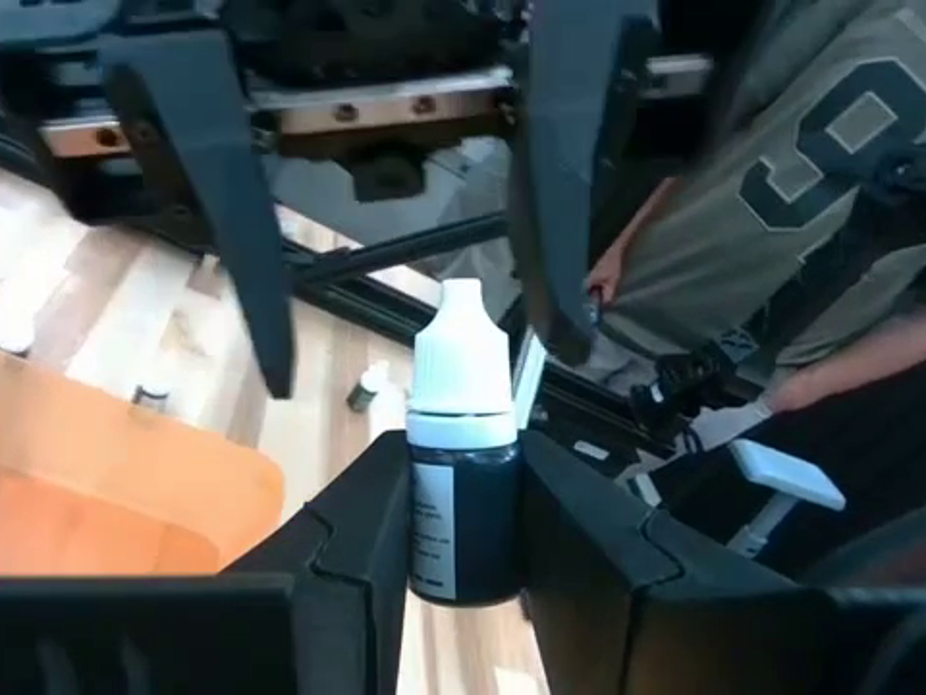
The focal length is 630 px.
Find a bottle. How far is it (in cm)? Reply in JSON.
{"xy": [458, 417], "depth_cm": 9.3}
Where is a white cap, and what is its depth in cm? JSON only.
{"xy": [463, 369], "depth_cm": 9.4}
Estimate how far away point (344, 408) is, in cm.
52.4
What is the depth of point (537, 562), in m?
0.090
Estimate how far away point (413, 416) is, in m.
0.096
